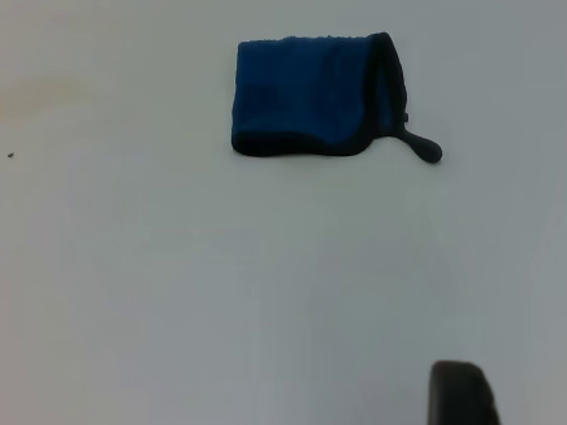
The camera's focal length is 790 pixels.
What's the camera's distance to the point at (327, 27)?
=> ~24.9 inches
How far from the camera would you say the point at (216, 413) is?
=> ~18.4 inches
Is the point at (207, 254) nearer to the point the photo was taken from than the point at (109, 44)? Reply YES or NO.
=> YES
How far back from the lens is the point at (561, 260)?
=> ~20.0 inches
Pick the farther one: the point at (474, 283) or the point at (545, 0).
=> the point at (545, 0)
